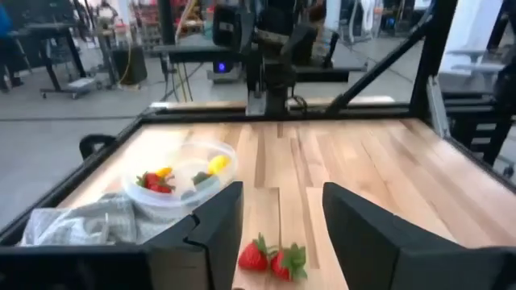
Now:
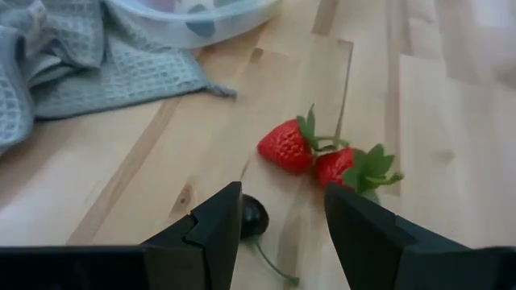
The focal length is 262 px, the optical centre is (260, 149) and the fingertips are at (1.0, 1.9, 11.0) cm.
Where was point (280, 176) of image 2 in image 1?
[254, 276]
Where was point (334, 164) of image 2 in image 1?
[277, 260]
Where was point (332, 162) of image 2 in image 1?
[277, 259]
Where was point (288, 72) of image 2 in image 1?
[245, 215]
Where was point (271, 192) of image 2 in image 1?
[251, 287]
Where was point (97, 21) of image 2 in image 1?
[130, 214]
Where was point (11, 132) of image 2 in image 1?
out of view
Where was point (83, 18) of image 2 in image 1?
[124, 214]
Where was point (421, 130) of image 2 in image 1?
[325, 229]
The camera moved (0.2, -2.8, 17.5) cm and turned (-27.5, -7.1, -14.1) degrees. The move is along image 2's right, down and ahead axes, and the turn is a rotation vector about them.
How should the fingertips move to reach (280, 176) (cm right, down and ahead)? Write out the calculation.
In image 1: (254, 276)
Lens distortion: small
With the camera's turn undone = (254, 276) rotated by (27.5, 7.1, 14.1) degrees = (273, 142)
Shift in y = 142 − 176 = -34 px
Pixels from centre = 142 − 149 = -7 px
Depth = (focal length × move down − pixels from centre × move ahead) ÷ shift = (262 × (-2.8) − (-7) × 17.5) ÷ (-34) = (-733.6 − (-122.5)) ÷ (-34) = -611.1 ÷ (-34) = 18.0 cm
Right of the camera = (x − centre x) × depth ÷ focal length = (280 − 260) × 18.0 ÷ 262 = 1.4 cm
Down from the camera = (y − centre y) × depth ÷ focal length = (176 − 149) × 18.0 ÷ 262 = 1.9 cm
From the fingertips = (right, down, depth) − fingertips = (1.4, 1.9, 18.0) − (1.0, 1.9, 11.0) = (0.4, 0.0, 7.0) cm
Between the fingers? no
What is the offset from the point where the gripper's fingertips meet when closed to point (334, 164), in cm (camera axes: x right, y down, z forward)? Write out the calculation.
In image 1: (277, 260)
Lens distortion: small
With the camera's turn undone = (277, 260) rotated by (27.5, 7.1, 14.1) degrees = (297, 134)
Shift in x = 297 − 334 = -37 px
Pixels from centre = 297 − 260 = 37 px
Depth = (focal length × move right − pixels from centre × move ahead) ÷ shift = (262 × 0.2 − 37 × 17.5) ÷ (-37) = (52.4 − 647.5) ÷ (-37) = -595.1 ÷ (-37) = 16.1 cm
Right of the camera = (x − centre x) × depth ÷ focal length = (334 − 260) × 16.1 ÷ 262 = 4.5 cm
Down from the camera = (y − centre y) × depth ÷ focal length = (164 − 149) × 16.1 ÷ 262 = 0.9 cm
From the fingertips = (right, down, depth) − fingertips = (4.5, 0.9, 16.1) − (1.0, 1.9, 11.0) = (3.5, -1.0, 5.1) cm
Between the fingers? no
